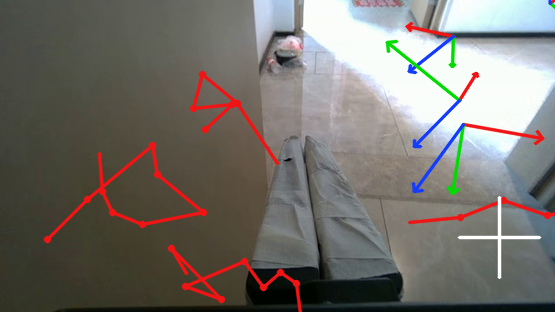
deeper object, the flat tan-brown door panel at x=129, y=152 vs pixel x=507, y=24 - Pixel x=507, y=24
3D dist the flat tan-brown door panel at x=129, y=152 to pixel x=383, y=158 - 4 feet
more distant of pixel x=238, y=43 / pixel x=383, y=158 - Pixel x=383, y=158
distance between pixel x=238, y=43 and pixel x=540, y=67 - 7 feet
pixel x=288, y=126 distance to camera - 4 feet
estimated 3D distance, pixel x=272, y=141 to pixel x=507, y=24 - 7 feet
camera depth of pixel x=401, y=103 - 5 feet
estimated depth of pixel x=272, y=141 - 4 feet
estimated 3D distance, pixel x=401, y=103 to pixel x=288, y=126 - 2 feet
